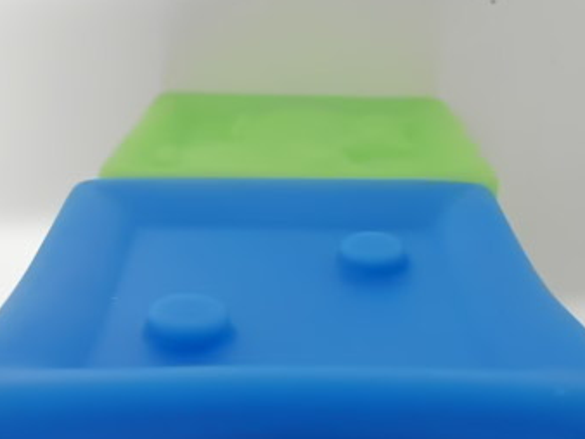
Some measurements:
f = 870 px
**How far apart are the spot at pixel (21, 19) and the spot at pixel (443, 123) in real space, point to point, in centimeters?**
8.0 cm

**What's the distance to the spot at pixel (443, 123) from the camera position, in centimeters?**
15.7 cm

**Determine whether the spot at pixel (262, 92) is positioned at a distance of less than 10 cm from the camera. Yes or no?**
no

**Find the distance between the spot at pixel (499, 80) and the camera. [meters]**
0.162 m

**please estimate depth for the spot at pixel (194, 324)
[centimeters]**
7.5 cm

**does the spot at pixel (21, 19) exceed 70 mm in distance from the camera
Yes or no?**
yes

